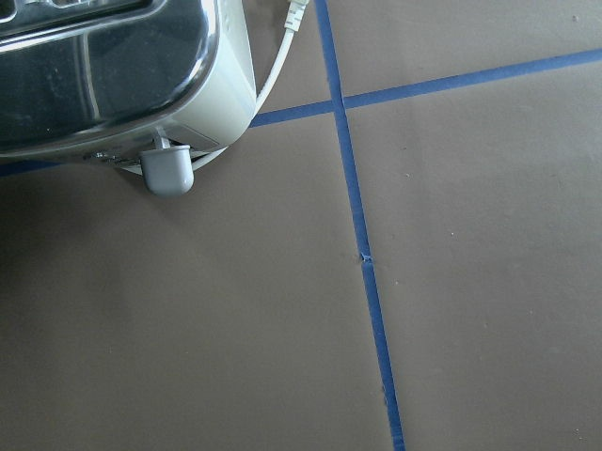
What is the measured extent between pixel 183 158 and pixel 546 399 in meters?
0.371

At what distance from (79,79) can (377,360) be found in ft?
1.028

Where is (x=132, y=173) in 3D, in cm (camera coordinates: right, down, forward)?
(-14.5, -4.7, 37.4)

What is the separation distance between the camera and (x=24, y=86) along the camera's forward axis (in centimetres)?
18.7

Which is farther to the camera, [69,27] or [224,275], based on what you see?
[224,275]

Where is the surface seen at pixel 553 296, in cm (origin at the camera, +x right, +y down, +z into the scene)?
(21.9, 6.0, 38.0)

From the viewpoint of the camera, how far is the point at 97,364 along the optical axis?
0.387 m

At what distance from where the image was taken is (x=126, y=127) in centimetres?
19.6

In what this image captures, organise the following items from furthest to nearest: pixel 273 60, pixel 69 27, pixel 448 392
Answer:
pixel 448 392 > pixel 273 60 > pixel 69 27

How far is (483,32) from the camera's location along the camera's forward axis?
0.362 meters

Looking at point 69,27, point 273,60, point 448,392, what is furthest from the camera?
point 448,392

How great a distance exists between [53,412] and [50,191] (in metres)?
0.198

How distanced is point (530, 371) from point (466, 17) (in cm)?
31.0

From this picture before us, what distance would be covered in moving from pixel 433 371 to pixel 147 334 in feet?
0.833

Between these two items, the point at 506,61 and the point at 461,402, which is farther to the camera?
the point at 461,402

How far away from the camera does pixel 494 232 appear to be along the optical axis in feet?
1.234

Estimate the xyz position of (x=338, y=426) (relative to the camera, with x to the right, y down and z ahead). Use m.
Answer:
(0.033, 0.177, 0.390)

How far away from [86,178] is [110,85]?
0.699 feet

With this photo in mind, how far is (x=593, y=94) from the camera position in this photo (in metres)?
0.366

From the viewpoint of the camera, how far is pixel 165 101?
0.630 feet

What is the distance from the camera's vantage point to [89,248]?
379 mm

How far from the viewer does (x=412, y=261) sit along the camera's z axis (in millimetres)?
378
